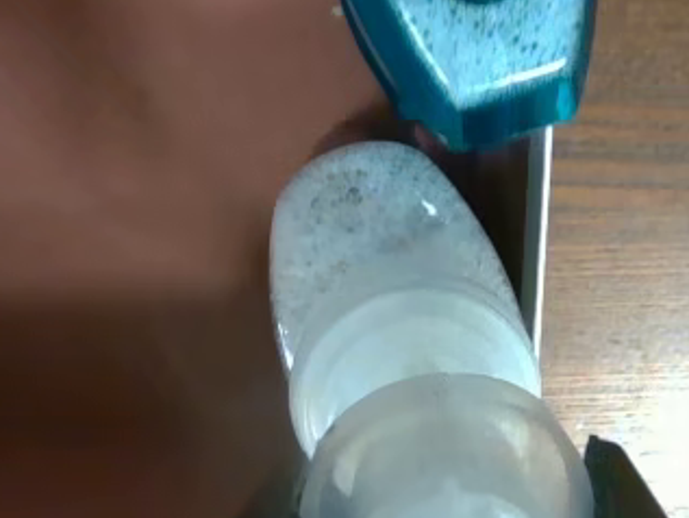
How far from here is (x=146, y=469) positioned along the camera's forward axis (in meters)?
0.231

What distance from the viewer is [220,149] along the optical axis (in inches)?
9.18

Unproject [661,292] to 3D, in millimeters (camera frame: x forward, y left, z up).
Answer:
(245, -114, -12)

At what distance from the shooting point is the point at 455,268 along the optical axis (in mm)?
128

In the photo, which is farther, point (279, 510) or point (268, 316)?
point (268, 316)

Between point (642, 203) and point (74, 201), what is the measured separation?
191mm

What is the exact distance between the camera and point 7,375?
251 mm

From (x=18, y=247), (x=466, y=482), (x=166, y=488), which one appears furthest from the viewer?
(x=18, y=247)

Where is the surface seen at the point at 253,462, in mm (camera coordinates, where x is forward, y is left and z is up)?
(242, 30, -68)

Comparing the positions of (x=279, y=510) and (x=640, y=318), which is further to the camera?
(x=640, y=318)

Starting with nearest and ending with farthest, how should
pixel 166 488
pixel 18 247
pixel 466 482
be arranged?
pixel 466 482 < pixel 166 488 < pixel 18 247

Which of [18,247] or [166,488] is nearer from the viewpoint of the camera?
[166,488]

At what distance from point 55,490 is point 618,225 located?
19.8 cm

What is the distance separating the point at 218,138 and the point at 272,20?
0.041m

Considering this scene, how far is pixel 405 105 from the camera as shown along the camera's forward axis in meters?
0.112

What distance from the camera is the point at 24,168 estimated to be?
0.236m

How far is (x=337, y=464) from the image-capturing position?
8.0 centimetres

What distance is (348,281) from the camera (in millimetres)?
128

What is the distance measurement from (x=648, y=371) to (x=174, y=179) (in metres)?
0.181

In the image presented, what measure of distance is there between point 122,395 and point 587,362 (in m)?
0.165

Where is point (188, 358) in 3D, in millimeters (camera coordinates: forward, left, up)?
(250, 53, -34)

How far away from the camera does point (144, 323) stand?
0.247m

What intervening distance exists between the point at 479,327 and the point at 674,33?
6.65 inches
